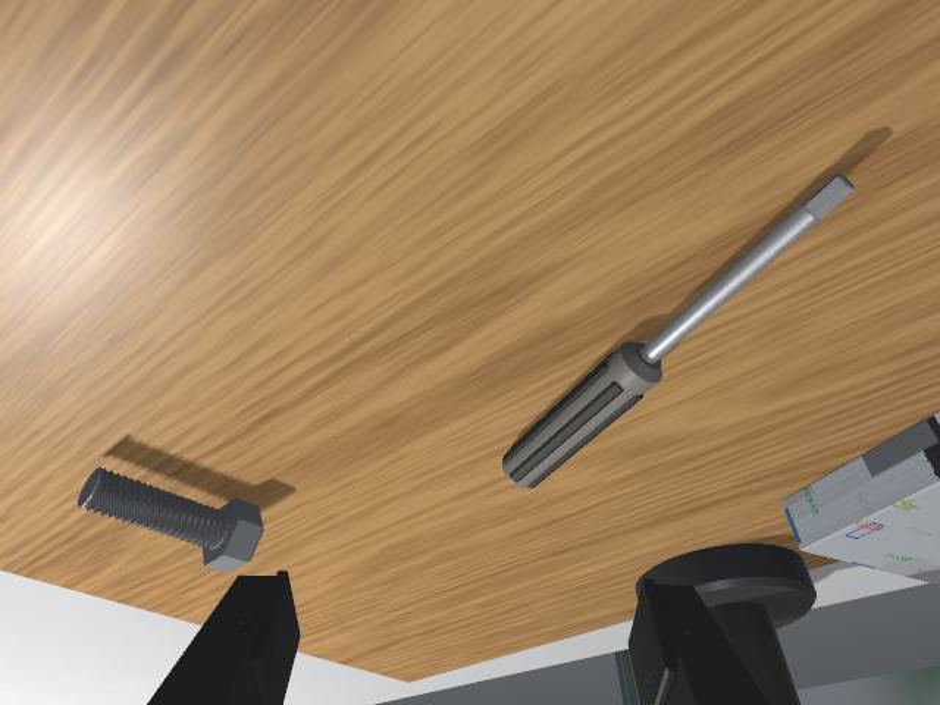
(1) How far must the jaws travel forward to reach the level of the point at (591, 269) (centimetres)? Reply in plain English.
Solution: To be level with the point at (591, 269), the gripper must still advance 10.1 centimetres.
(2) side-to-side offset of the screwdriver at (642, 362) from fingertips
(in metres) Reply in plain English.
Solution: The left/right gap between the gripper fingers and the screwdriver at (642, 362) measures 0.051 metres to the right.
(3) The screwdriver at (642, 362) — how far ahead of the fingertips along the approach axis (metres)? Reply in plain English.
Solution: The axial distance from the jaws to the screwdriver at (642, 362) is 0.097 metres.
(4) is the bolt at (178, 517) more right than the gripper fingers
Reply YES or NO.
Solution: NO
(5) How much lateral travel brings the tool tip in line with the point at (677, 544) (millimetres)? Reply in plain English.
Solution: To be in line with the point at (677, 544), the fingertips should slide 102 millimetres to the right.
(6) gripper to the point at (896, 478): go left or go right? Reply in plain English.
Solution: For alignment with the point at (896, 478), the direction of travel is right.
